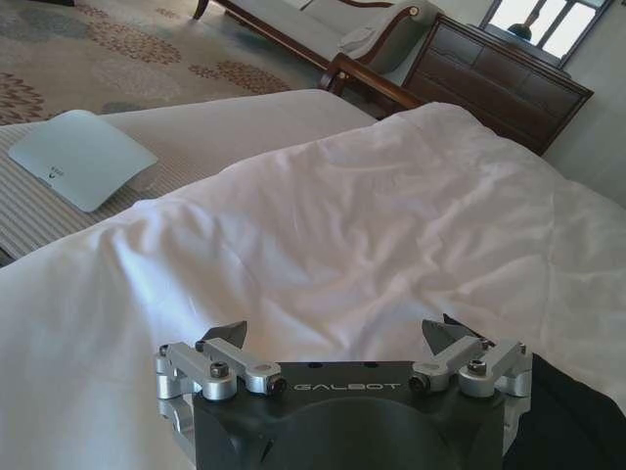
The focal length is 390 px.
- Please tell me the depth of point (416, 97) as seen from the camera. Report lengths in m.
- about 1.564 m
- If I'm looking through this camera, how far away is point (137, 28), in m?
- about 2.567 m
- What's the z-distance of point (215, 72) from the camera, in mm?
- about 2522 mm
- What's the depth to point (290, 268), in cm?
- about 42.2 cm
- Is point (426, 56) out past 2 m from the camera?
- yes
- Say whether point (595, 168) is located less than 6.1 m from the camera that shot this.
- yes
